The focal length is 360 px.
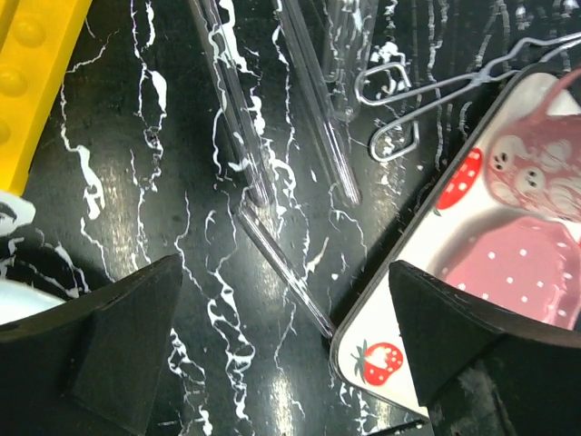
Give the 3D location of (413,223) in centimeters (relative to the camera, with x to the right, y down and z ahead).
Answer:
(11.0, 0.2, 32.0)

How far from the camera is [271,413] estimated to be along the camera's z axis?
1.133 ft

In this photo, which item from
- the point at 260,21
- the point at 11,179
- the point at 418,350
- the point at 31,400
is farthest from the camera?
the point at 260,21

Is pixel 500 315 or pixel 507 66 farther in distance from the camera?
pixel 507 66

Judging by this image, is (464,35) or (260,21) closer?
(260,21)

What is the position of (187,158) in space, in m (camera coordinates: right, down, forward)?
(-0.079, -0.047, 0.266)

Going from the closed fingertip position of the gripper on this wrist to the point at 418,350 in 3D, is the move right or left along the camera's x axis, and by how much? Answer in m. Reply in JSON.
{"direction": "right", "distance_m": 0.044}

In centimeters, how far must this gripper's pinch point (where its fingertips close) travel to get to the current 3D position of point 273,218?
14.9

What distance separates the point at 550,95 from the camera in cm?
27.8

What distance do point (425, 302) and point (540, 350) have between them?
0.165 ft

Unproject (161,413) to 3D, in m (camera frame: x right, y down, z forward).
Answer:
(-0.117, 0.171, 0.312)

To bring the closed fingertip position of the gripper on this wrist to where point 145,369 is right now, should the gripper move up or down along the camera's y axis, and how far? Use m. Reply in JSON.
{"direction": "down", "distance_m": 0.028}

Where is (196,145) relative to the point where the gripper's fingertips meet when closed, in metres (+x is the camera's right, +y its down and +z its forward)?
(-0.070, -0.076, 0.116)

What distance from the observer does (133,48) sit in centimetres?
23.9

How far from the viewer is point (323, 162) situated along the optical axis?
0.30 metres

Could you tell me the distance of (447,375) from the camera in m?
0.10

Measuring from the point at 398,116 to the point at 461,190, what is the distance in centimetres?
9.9

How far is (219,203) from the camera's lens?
0.28 metres

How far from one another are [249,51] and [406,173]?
16.9 centimetres

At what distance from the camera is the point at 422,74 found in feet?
0.99

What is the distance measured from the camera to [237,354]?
319 mm

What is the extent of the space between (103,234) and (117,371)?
198mm

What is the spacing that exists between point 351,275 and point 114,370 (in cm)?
26.1

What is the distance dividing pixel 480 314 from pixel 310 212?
22.0 centimetres

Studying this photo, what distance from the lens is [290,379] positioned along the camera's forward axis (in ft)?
1.12

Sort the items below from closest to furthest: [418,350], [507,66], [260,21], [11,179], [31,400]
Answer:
[31,400] → [418,350] → [11,179] → [260,21] → [507,66]

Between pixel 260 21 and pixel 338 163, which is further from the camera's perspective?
pixel 338 163
